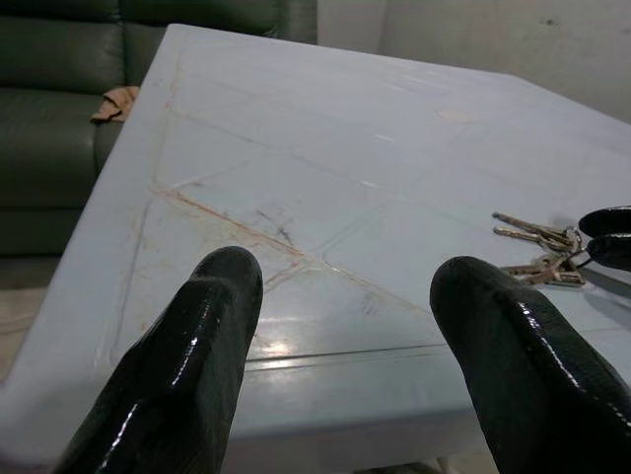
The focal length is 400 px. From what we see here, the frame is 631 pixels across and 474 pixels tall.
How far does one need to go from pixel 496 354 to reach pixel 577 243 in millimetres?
267

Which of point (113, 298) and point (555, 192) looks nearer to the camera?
point (113, 298)

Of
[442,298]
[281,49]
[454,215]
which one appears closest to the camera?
[442,298]

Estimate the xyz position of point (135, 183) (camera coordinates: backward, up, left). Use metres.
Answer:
(-0.272, 0.035, 0.125)

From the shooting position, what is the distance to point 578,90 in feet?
2.938

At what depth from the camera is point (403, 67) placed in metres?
0.766

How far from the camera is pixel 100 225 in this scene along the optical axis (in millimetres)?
229

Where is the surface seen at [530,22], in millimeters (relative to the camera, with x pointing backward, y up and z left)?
(-996, 527, -527)

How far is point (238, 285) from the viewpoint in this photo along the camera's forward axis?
0.283 feet

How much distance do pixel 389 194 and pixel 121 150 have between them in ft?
0.692

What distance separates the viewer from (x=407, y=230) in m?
0.278

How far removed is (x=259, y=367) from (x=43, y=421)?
7.7 cm

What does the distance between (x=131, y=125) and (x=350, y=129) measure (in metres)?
0.214

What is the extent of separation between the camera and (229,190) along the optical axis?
285 millimetres

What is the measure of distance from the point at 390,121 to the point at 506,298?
42.8 cm

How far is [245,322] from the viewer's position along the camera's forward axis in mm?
90

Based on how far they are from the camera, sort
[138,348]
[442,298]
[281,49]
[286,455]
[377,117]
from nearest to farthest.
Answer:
1. [138,348]
2. [442,298]
3. [286,455]
4. [377,117]
5. [281,49]

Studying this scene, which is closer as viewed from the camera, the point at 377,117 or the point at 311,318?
the point at 311,318

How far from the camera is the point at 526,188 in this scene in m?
0.372

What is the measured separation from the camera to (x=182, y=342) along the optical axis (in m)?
0.064

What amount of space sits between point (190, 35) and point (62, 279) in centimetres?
62.6

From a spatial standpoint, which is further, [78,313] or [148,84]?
[148,84]

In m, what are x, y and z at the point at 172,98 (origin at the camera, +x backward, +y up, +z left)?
(-0.424, 0.144, 0.156)
